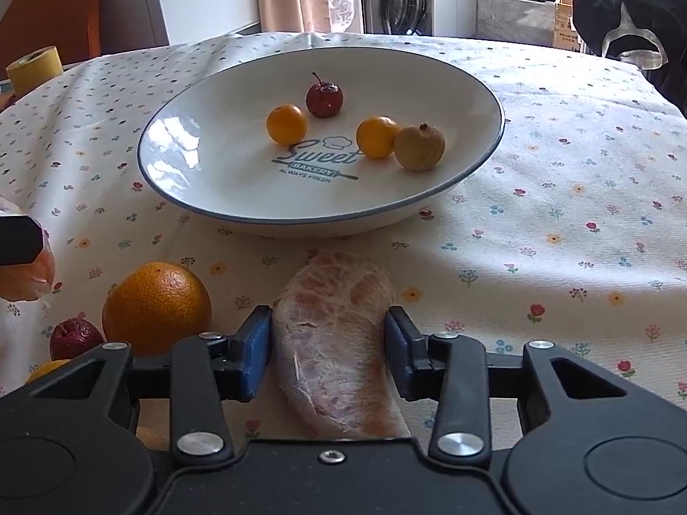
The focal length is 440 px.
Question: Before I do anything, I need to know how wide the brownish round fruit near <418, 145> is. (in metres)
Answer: 0.028

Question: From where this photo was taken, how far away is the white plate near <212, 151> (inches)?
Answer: 10.5

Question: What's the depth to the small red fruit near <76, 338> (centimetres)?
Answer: 14.9

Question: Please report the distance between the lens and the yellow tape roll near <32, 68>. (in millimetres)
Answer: 454

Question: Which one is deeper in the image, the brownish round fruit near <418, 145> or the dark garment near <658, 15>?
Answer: dark garment

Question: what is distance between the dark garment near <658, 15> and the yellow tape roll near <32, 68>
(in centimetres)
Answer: 121.0

